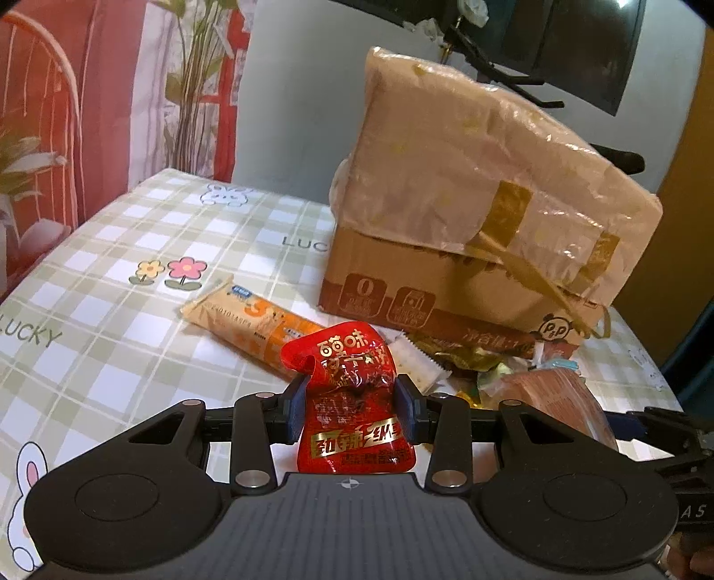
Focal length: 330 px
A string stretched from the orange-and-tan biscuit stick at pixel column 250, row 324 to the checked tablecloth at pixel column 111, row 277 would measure 17.0 cm.
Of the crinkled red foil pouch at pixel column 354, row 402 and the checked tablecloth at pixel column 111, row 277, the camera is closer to the crinkled red foil pouch.
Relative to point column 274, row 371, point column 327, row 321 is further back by 5.7 cm.
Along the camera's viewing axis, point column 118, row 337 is 22.2 cm out.
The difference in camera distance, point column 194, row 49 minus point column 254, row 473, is 36.5 cm.
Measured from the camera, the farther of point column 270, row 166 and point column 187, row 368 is point column 270, row 166.
